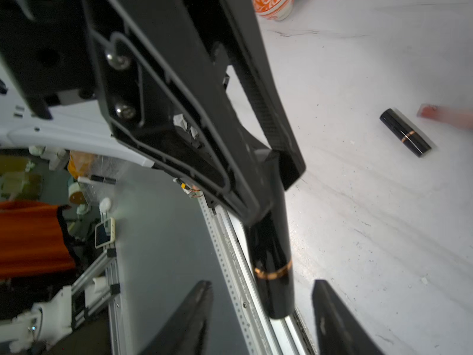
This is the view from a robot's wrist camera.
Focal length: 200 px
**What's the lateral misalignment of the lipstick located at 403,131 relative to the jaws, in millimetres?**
right: 199

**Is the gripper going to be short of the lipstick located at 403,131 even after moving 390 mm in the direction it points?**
No

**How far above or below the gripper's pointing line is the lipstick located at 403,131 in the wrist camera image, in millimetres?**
up: 17

